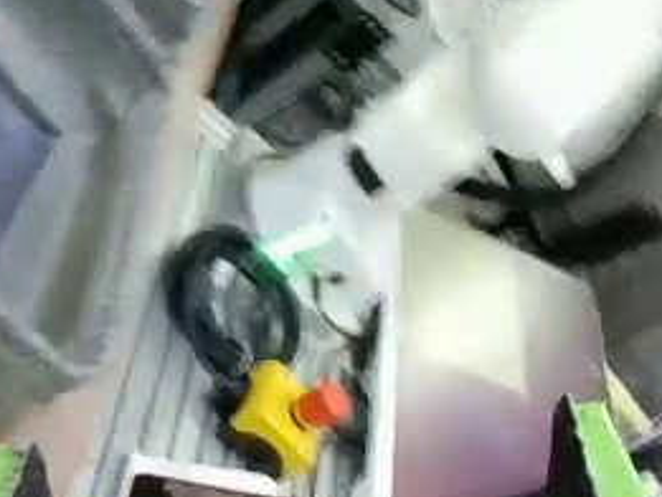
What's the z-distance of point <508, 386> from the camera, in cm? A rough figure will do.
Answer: roughly 111 centimeters
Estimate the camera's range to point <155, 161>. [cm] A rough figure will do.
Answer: roughly 54 centimeters
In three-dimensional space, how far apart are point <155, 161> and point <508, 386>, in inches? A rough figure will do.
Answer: roughly 27 inches
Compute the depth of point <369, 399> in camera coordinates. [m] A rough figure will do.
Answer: roughly 1.01 meters
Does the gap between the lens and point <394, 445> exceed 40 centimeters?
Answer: yes
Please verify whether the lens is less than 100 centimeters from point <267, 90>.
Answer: no
